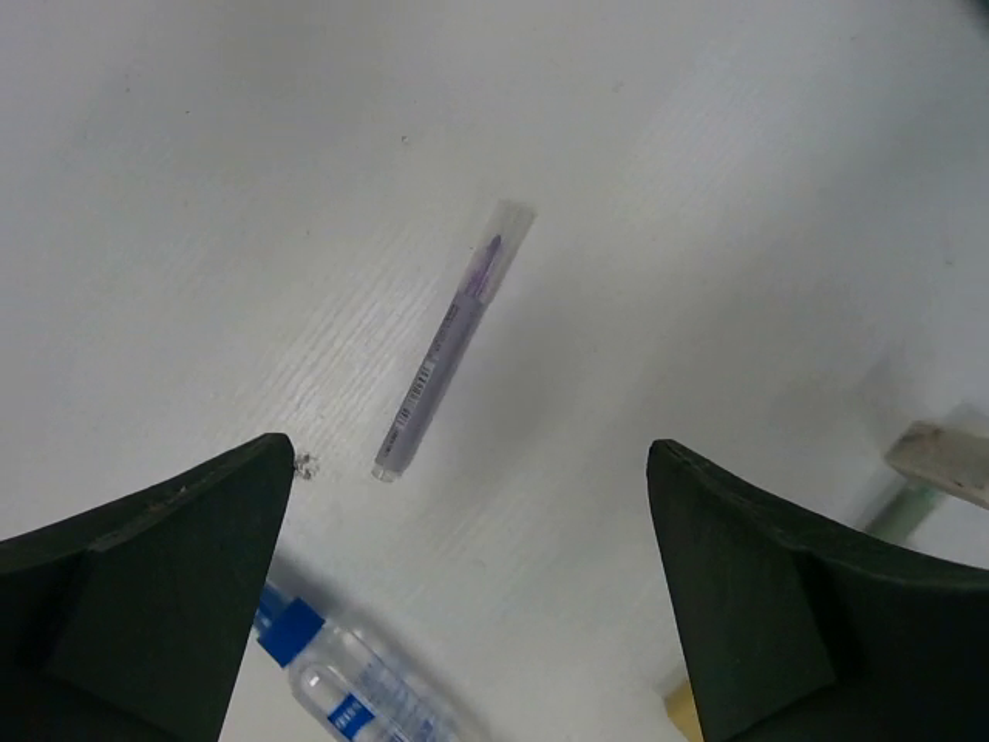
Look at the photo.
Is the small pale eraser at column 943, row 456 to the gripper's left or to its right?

right

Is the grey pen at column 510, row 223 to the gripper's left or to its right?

right

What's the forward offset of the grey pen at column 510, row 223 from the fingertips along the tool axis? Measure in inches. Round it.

5 inches

